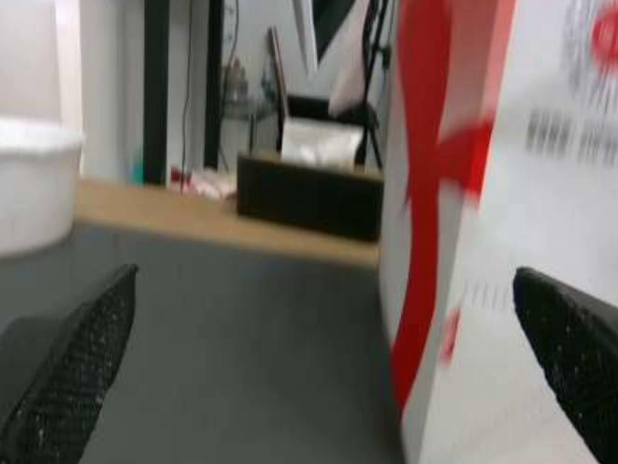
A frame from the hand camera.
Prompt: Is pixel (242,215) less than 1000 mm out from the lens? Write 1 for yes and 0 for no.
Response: 1

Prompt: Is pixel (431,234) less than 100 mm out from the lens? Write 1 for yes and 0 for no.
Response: 0

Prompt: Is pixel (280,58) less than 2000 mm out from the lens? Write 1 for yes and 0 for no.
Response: 0

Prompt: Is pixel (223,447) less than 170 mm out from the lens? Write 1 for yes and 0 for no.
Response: 0

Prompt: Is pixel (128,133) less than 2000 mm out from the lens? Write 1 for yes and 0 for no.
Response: 1

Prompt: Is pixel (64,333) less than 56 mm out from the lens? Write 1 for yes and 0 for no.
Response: 0

